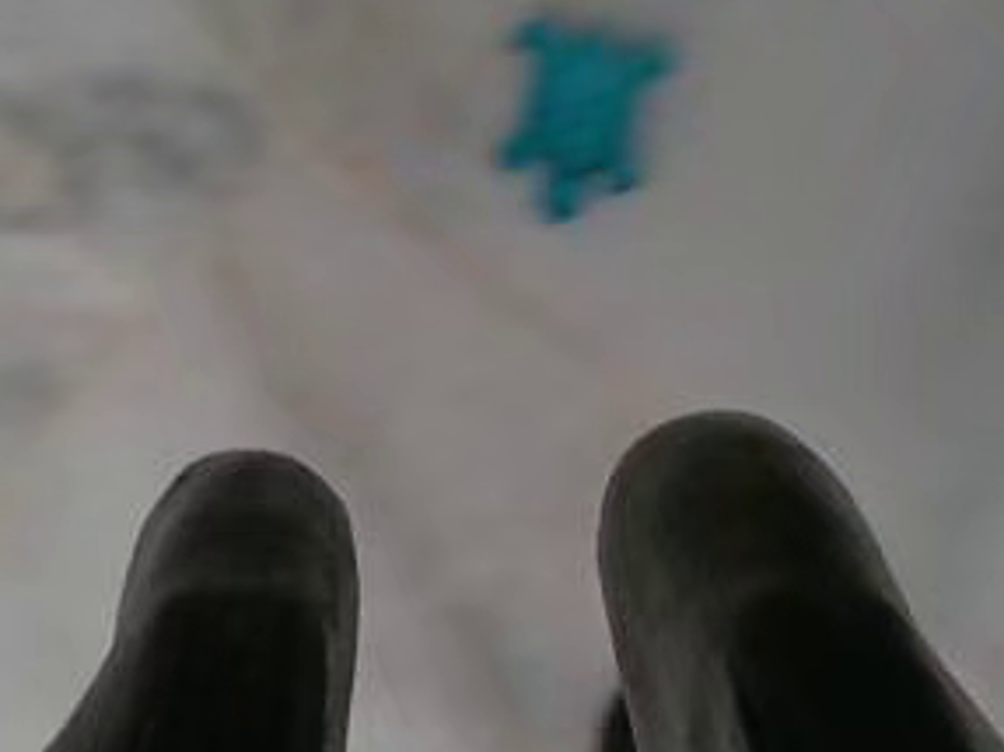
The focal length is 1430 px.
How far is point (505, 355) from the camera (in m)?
0.67
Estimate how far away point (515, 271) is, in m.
0.67
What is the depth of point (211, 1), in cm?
70.5
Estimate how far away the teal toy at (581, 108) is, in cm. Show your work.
True size ≈ 8.8 cm
Edges: (558, 217), (598, 29)
Size in the image = √((598 - 558)² + (217 - 29)²) = 192 px
Depth = focal length · true size / size in the image = 1430 · 8.8 / 192 = 65.5 cm
